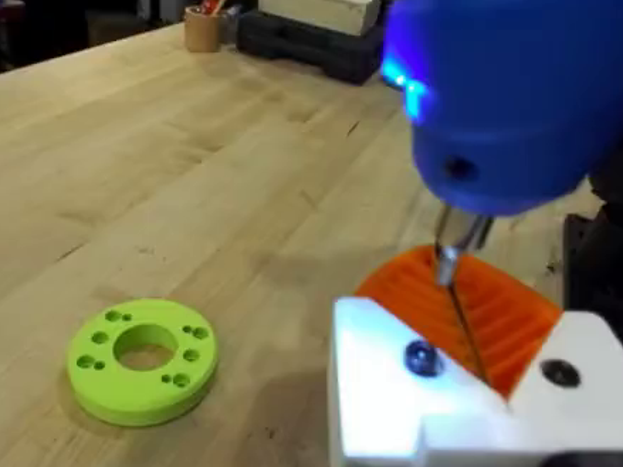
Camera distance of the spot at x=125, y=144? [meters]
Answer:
~0.566 meters
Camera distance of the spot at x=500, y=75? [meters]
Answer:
~0.081 meters
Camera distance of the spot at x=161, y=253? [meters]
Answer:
~0.428 meters
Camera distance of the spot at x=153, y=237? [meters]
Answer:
~0.442 meters
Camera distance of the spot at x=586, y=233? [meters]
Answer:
~0.487 meters
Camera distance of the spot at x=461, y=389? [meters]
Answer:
~0.109 meters
